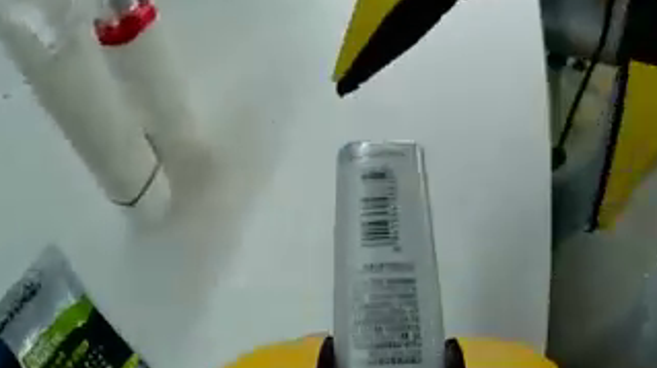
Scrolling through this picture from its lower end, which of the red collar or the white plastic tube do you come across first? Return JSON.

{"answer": "the white plastic tube"}

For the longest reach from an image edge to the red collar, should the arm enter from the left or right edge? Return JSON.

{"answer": "right"}

